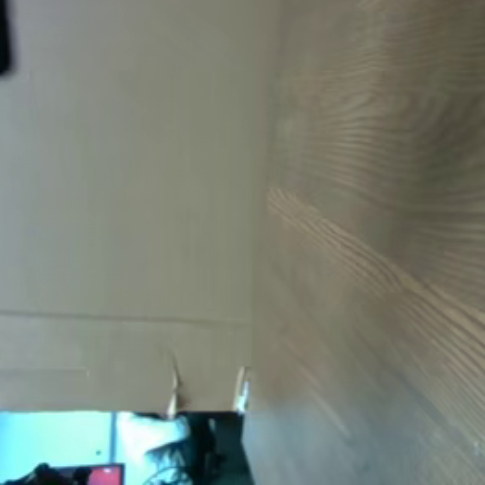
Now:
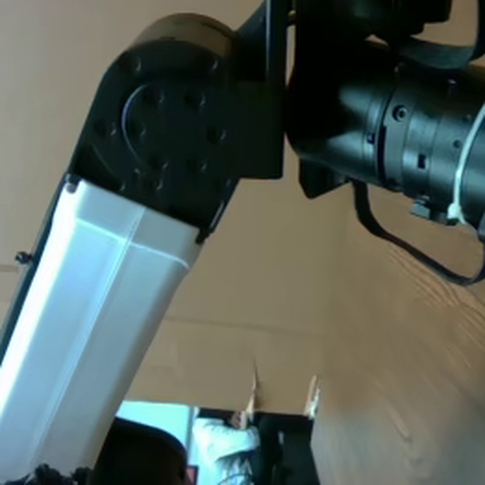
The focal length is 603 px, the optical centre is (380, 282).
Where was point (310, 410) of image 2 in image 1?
[239, 405]
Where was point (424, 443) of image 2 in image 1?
[369, 446]
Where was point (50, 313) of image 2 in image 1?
moved
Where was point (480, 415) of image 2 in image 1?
[434, 418]
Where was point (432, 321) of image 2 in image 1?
[371, 309]
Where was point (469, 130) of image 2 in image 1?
moved
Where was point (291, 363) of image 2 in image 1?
[215, 357]
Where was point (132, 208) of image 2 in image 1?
moved
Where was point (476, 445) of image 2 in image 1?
[431, 451]
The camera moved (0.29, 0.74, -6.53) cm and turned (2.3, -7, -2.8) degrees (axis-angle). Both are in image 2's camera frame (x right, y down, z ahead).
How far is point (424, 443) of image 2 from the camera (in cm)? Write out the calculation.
In image 1: (369, 446)
Lens distortion: small
Corrected for the turn = (369, 446) rotated by (-2.3, 7, 2.8) degrees = (434, 474)
Parallax in y = 474 - 443 = 31 px
Pixels from centre = 474 - 282 = 192 px
Depth = (focal length · move down - pixels from centre · move ahead) / parallax = (603 · 0.74 - 192 · (-6.53)) / 31 = (446.22 - (-1253.76)) / 31 = 1699.98 / 31 = 54.8 cm
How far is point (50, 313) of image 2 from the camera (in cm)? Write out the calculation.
In image 1: it moved, so can't triangulate
Depth by eye ≈ 24.9 cm
